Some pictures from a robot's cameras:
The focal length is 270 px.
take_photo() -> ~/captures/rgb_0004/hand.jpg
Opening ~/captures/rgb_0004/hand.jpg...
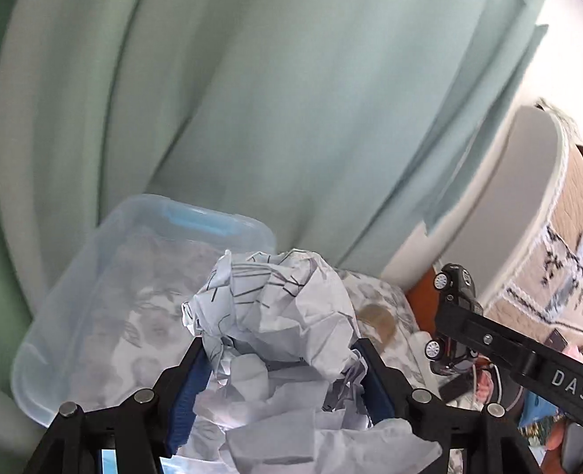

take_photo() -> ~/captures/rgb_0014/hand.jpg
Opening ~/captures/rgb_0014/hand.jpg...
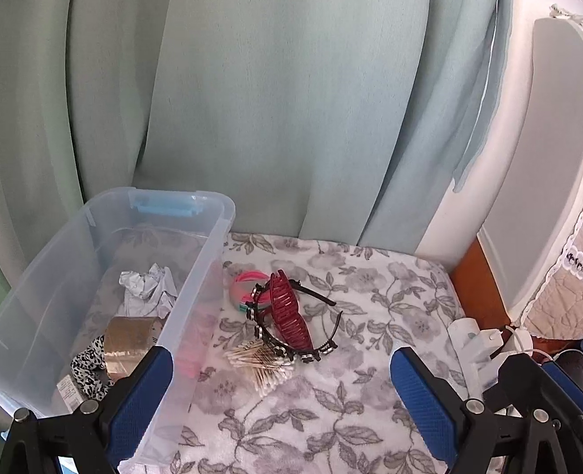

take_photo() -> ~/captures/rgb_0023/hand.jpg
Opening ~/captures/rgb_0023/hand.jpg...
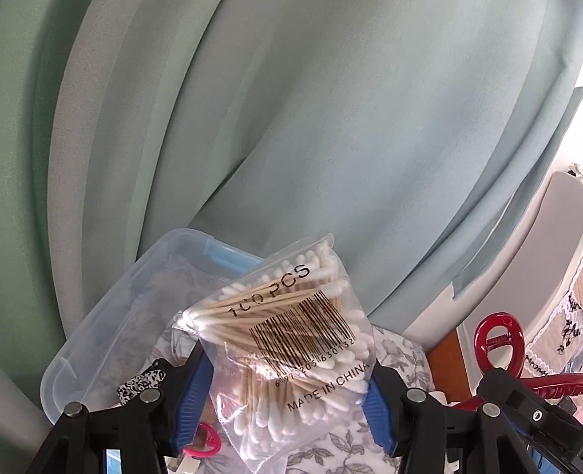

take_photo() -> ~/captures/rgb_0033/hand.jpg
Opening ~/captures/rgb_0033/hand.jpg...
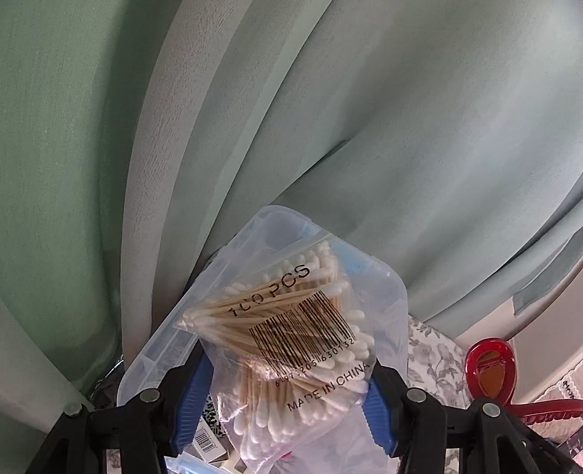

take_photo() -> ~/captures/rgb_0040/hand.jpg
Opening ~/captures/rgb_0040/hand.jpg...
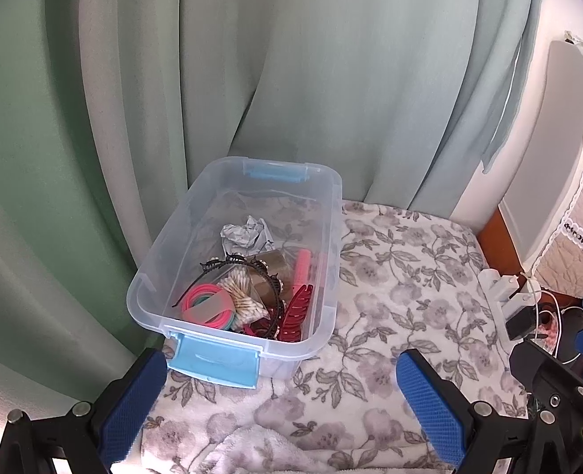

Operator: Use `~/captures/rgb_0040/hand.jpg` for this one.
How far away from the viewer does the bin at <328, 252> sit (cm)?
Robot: 29.4 centimeters
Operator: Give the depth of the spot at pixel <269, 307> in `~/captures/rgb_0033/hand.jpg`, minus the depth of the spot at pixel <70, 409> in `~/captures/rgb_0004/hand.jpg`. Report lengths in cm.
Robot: 5.4 centimeters
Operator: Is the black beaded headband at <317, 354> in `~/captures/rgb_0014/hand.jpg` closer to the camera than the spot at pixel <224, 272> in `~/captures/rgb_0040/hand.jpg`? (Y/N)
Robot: Y
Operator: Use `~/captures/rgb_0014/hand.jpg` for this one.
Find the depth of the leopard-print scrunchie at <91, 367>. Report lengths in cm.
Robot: 23.6 centimeters
